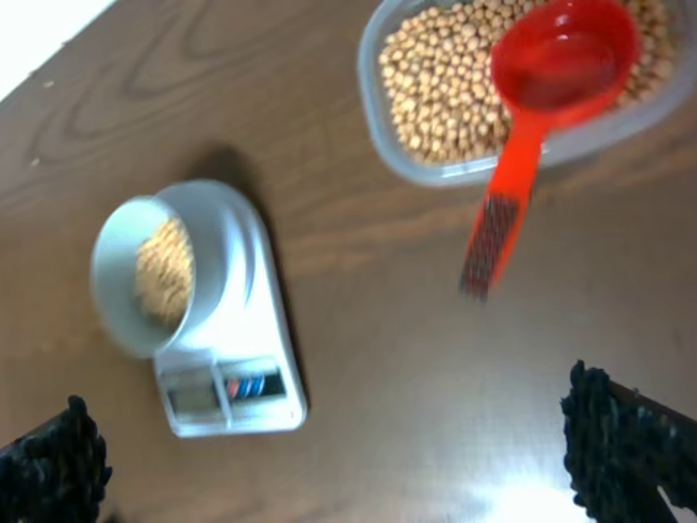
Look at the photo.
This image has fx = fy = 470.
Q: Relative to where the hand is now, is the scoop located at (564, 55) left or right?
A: right
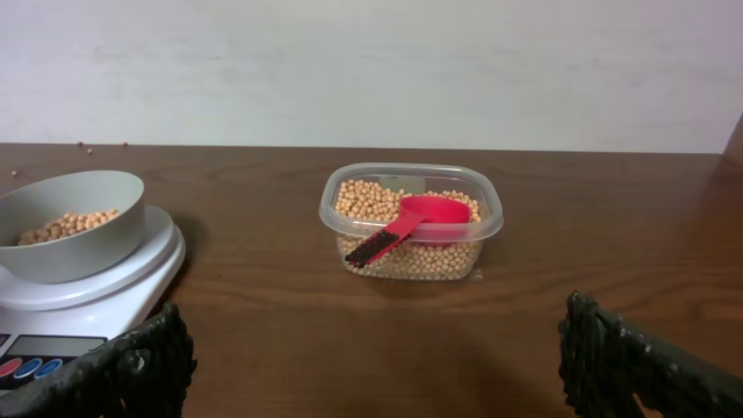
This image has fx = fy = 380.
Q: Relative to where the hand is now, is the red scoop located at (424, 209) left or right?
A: right
